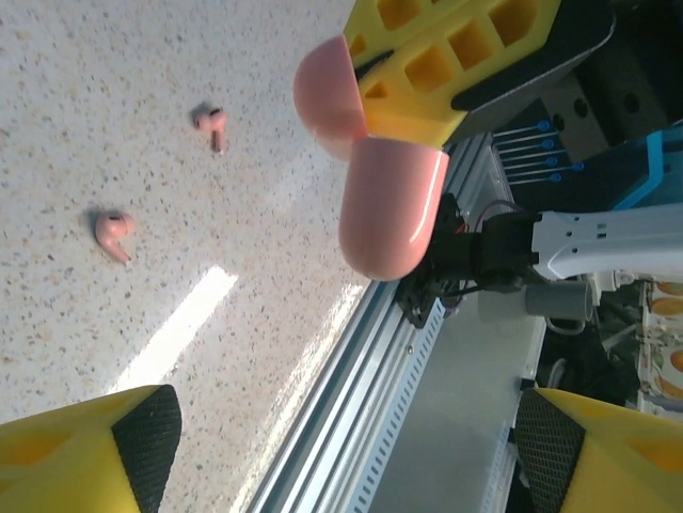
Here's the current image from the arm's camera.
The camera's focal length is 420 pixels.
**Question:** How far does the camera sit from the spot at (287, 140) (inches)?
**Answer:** ~14.5 in.

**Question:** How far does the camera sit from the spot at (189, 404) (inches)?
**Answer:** ~11.6 in.

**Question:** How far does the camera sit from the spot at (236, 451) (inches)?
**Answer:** ~12.8 in.

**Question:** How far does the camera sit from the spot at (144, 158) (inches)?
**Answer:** ~10.7 in.

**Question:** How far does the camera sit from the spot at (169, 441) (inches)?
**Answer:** ~3.4 in.

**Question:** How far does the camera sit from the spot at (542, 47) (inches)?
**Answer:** ~3.9 in.

